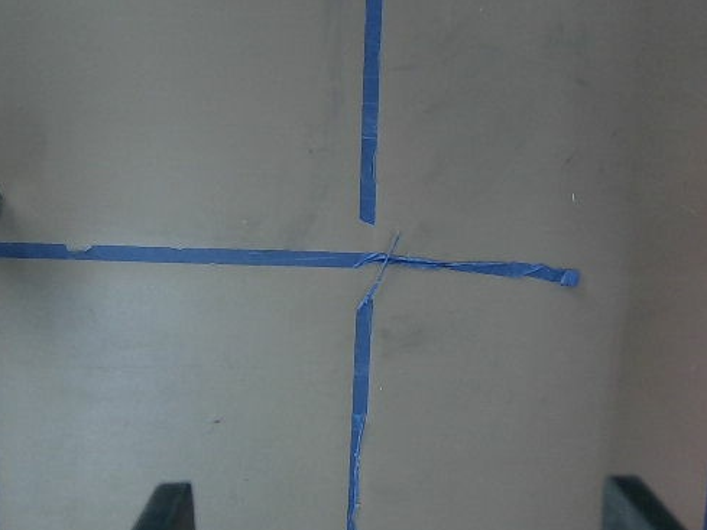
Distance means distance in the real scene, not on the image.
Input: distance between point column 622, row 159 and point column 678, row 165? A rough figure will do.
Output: 0.04 m.
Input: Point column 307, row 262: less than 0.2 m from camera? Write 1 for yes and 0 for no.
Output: 0
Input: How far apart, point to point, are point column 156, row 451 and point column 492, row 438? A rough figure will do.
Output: 0.22 m.
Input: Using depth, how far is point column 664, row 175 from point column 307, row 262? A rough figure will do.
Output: 0.23 m.
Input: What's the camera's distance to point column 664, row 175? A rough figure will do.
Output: 0.42 m.
